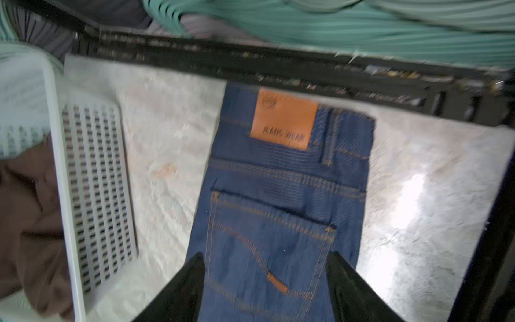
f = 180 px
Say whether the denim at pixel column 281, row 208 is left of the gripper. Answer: no
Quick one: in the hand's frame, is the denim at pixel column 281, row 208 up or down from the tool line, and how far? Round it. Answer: For the arm to point straight at the denim at pixel column 281, row 208, its up/down shift in the gripper's own frame is 8 cm down.
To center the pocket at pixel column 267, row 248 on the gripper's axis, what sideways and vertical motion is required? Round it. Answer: Move 1 cm to the right and 13 cm down.
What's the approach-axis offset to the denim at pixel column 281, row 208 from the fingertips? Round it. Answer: About 13 cm along the axis.
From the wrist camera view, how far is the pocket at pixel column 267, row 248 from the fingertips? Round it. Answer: I'd put it at 17 cm.
